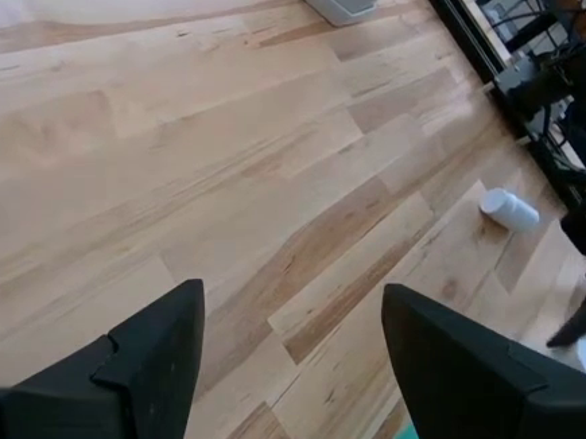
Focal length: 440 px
Q: How far is point (38, 307) from where the picture was taken?
(1) 0.37 m
(2) 0.17 m
(3) 0.25 m
A: (3)
Q: Please tell me the depth of point (115, 353) as seen from the camera.
(1) 0.14 m
(2) 0.03 m
(3) 0.07 m
A: (3)
Q: Estimate, in the real 3D scene, the distance from point (179, 337) to point (334, 375).
(1) 0.58 m
(2) 0.31 m
(3) 0.16 m
(4) 1.11 m
A: (2)
Q: distance from camera to point (334, 375)?
(1) 0.36 m
(2) 0.78 m
(3) 0.53 m
(4) 0.25 m
A: (1)
Q: If I drew a straight line from point (115, 353) to point (38, 307), how long would it be?
(1) 0.15 m
(2) 0.23 m
(3) 0.33 m
A: (2)
